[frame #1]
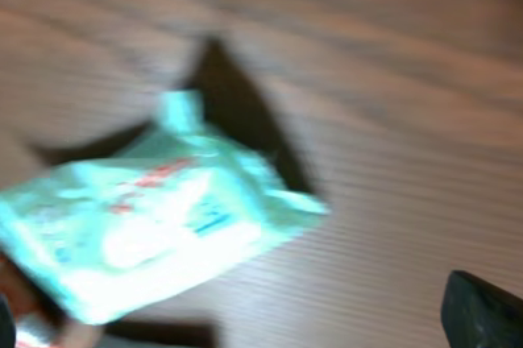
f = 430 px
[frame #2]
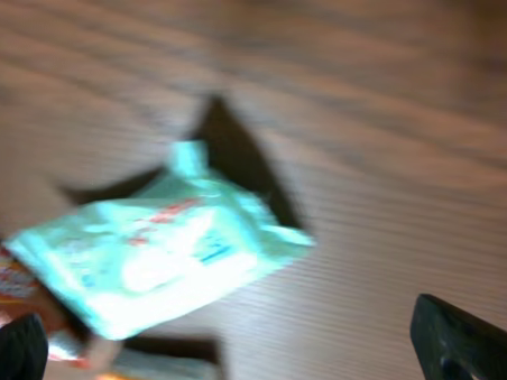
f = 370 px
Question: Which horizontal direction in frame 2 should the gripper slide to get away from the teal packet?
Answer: right

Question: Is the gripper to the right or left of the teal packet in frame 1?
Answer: right

